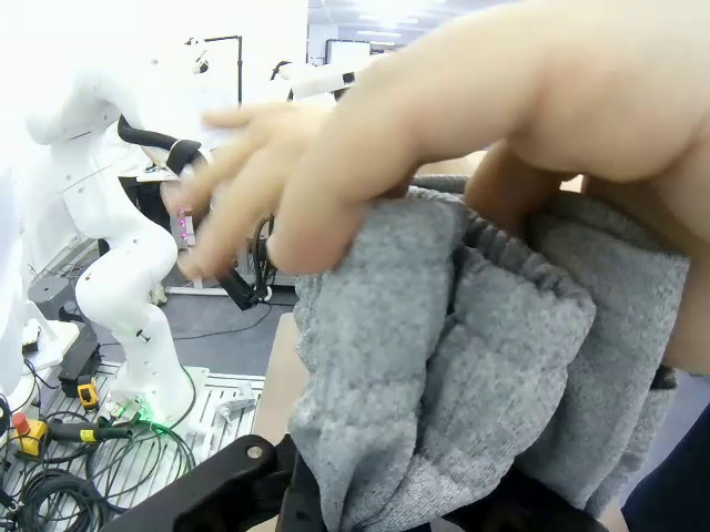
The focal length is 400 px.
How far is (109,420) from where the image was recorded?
699mm

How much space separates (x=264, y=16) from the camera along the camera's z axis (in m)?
3.248

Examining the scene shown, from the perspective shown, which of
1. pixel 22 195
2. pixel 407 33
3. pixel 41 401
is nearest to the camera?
pixel 41 401

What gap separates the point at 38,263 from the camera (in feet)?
7.547

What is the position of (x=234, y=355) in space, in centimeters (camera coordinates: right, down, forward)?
(-63.8, 41.2, 203.3)

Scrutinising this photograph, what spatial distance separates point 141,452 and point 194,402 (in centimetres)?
17.7

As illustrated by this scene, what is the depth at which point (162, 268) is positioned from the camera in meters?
0.700

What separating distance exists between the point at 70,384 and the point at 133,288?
15.74 inches

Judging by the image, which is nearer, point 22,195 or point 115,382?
point 115,382

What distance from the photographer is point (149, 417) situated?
724 mm

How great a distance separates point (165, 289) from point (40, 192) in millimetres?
1313

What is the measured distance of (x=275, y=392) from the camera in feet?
2.312

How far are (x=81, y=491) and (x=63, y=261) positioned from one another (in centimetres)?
280.0

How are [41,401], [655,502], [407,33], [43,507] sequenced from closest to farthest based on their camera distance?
[655,502] < [43,507] < [41,401] < [407,33]

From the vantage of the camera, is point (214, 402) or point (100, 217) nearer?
point (100, 217)

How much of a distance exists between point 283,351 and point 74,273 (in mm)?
2649

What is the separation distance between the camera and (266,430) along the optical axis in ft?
2.052

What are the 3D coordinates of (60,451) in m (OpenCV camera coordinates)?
(-0.625, 0.370, 0.629)

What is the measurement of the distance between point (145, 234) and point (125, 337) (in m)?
0.197

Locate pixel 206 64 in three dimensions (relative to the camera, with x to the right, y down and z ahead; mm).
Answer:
(-909, -1299, 2110)

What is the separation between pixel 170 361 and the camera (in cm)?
75.0

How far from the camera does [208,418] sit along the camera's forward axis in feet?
2.594

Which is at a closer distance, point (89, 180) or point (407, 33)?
point (89, 180)
